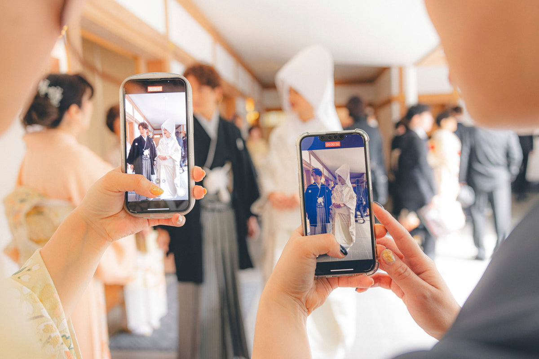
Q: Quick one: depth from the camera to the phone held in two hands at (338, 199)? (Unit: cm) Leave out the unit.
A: 39.4
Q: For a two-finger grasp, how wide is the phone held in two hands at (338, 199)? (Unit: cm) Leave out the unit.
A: 7.4
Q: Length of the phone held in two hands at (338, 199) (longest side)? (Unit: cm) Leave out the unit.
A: 15.0
